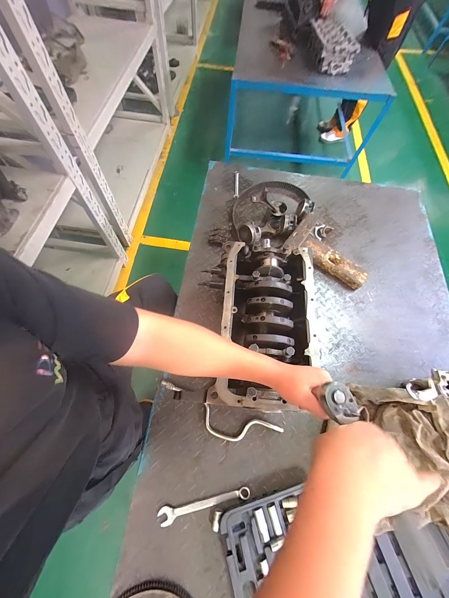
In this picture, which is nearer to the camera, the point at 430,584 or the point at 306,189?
the point at 430,584

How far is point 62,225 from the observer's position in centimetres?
156.6

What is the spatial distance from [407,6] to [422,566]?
2841 mm

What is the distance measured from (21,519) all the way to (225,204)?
1.070 metres

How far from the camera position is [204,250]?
93.0cm

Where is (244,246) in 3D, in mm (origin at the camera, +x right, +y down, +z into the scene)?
(55, -145, 619)

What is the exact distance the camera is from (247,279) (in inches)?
24.32

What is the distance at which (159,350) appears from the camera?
33.1 cm

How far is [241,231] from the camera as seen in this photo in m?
0.890

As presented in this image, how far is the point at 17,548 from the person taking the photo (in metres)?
0.169

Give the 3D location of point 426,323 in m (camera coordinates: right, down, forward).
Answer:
(0.756, 0.096, 0.845)

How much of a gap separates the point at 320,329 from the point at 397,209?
0.736 m

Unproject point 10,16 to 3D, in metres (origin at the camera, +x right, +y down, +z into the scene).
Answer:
(-0.746, -0.978, 0.785)

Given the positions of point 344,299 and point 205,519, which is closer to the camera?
point 205,519

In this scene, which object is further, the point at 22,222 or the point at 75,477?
the point at 22,222

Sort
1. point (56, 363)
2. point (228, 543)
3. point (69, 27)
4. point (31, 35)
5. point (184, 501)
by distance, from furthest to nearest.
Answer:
point (69, 27), point (31, 35), point (184, 501), point (228, 543), point (56, 363)

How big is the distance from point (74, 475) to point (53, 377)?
0.434ft

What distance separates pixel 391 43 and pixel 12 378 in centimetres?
276.4

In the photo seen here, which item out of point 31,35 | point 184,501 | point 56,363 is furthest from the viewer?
point 31,35

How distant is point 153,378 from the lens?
44.32 inches

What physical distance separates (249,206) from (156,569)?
4.033 feet

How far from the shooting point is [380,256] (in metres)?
0.964

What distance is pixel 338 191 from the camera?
1.117 metres
